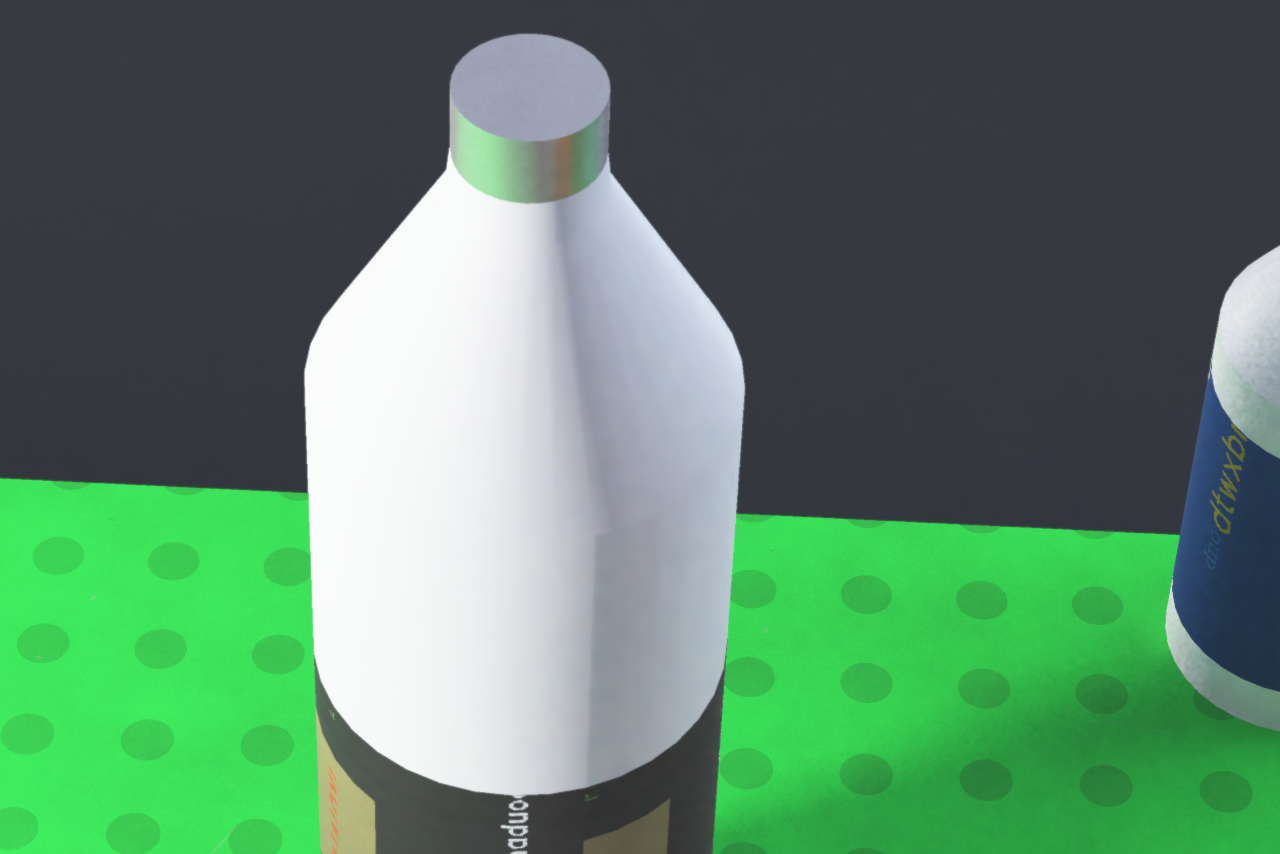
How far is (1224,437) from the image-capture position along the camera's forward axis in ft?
3.51

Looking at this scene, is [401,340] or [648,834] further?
[648,834]

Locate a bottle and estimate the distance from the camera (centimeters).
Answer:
(522, 500), 84.1 centimeters

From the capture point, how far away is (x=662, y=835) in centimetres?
93.0

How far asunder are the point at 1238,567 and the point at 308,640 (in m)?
0.24

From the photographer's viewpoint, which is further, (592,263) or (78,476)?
(78,476)

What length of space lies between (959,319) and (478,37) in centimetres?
32.5

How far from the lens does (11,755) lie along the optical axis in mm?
1101

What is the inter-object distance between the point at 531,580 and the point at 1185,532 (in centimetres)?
30.5

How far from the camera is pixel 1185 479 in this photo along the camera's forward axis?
2152mm

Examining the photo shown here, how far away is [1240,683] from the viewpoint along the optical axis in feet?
3.65

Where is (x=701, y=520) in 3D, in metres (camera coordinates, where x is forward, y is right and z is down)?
(0.866, 0.012, 0.019)

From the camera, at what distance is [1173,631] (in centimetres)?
113.2

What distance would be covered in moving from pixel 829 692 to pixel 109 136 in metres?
1.24

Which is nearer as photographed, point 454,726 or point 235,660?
point 454,726

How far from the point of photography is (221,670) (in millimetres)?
1123

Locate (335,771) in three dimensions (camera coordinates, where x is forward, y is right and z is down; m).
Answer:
(0.930, -0.065, 0.073)

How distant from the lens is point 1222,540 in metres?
1.09
